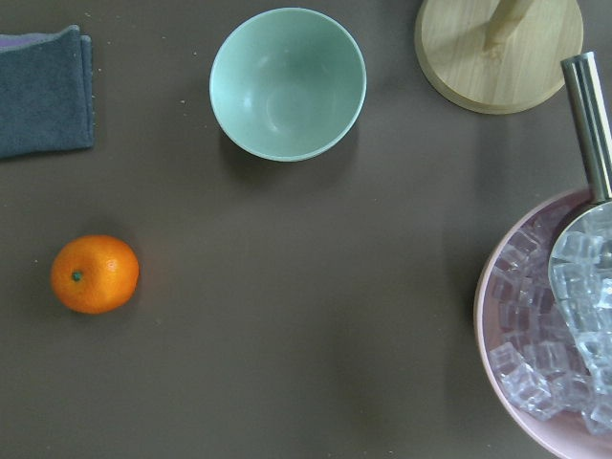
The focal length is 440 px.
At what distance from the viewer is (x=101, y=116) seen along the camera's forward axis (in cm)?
45.2

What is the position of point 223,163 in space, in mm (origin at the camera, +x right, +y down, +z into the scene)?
(-82, -63, 434)

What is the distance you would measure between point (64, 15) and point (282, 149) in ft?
0.940

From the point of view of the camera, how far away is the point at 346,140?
1.391 ft

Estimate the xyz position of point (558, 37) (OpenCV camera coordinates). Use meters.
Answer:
(0.229, -0.173, 0.401)

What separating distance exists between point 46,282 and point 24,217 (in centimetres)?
7.2

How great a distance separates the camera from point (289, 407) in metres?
0.408

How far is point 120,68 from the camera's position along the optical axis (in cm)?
45.4

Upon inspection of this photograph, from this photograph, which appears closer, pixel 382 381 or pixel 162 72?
pixel 382 381

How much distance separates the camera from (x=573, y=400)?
0.331 metres

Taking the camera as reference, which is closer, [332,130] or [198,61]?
[332,130]

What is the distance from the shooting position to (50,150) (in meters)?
0.447

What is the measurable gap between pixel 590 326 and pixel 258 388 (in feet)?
0.906

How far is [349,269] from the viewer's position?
41.3 centimetres

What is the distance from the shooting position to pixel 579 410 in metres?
0.330

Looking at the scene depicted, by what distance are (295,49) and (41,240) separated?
0.316 metres

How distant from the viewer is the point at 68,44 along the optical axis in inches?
17.55

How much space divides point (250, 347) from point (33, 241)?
0.246 meters

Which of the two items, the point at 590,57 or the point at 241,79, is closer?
the point at 590,57

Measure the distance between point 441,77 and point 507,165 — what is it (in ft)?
0.332

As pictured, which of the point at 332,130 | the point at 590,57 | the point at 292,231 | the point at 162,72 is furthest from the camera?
the point at 162,72

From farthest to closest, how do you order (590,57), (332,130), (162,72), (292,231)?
1. (162,72)
2. (292,231)
3. (332,130)
4. (590,57)

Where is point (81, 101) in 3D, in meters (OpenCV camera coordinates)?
(-0.225, -0.126, 0.441)
